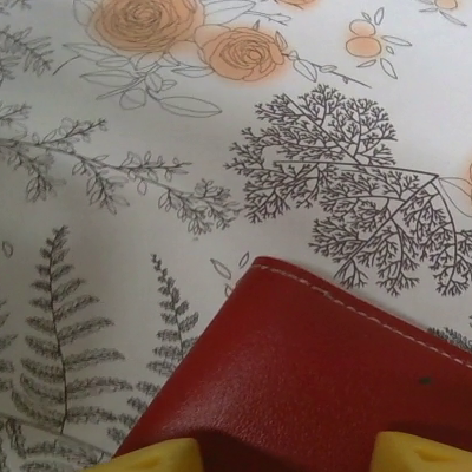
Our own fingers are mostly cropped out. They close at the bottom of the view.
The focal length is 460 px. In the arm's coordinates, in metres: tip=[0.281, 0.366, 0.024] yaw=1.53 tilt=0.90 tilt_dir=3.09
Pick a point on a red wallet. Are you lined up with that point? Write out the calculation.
Red wallet: pixel (286, 389)
Where the gripper would land if it went straight down: (288, 459)
Offset right in the picture ≈ 0.000 m
Offset up in the picture ≈ 0.015 m
Picture right, in the arm's axes = (cos(yaw), sin(yaw)) = (cos(1.53), sin(1.53)) = (0.041, 0.999)
Picture up, in the arm's axes = (-sin(yaw), cos(yaw)) = (-0.999, 0.041)
Move = offset right × picture right + offset up × picture up = 0.000 × (0.041, 0.999) + 0.015 × (-0.999, 0.041) = (-0.015, 0.001) m
Goal = tip + move = (0.281, 0.366) + (-0.015, 0.001) = (0.266, 0.367) m
Distance to move = √((-0.015)² + 0.001²) = 0.015 m
Lined up (within 0.02 m)? 0.015 < 0.02, so yes
